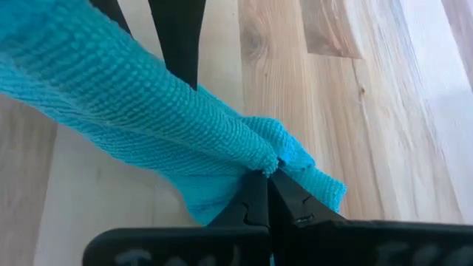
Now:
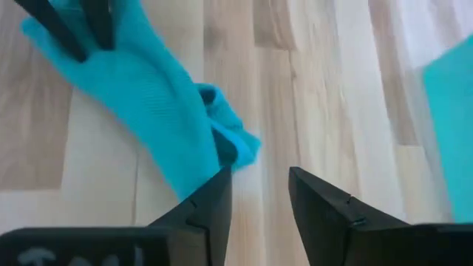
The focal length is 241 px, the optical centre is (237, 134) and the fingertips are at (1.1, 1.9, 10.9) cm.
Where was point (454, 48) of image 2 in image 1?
out of view
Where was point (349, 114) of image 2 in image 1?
[438, 141]
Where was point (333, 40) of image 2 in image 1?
[406, 42]
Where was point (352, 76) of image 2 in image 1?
[435, 88]
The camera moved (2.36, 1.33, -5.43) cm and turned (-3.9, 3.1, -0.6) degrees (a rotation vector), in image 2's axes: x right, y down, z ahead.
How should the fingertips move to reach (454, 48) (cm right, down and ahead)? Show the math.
Same point in image 1: out of view, so can't triangulate
Depth by eye ≈ 22.3 cm
Right of the camera ≈ 20.4 cm
Down from the camera ≈ -8.0 cm
Offset = (right, down, depth) − fingertips = (20.4, -8.0, 22.3) − (1.1, 1.9, 10.9) = (19.3, -9.9, 11.4) cm
Would closing now pinch that exact spot? no
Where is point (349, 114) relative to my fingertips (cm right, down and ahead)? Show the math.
Same point in image 1: (438, 141)
Lens distortion: small
With the camera's turn undone = (438, 141) rotated by (3.9, -3.1, 0.6) degrees = (417, 127)
Parallax in x = 417 − 349 = 68 px
Pixels from centre = 417 − 237 = 180 px
Depth = (focal length × move right − pixels from centre × move ahead) / parallax = (241 × 2.36 − 180 × (-5.43)) / 68 = (568.76 − (-977.4)) / 68 = 1546.16 / 68 = 22.7 cm
Right of the camera = (x − centre x) × depth / focal length = (349 − 237) × 22.7 / 241 = 10.5 cm
Down from the camera = (y − centre y) × depth / focal length = (114 − 134) × 22.7 / 241 = -1.9 cm
Offset = (right, down, depth) − fingertips = (10.5, -1.9, 22.7) − (1.1, 1.9, 10.9) = (9.4, -3.8, 11.8) cm
Would closing now pinch that exact spot? no
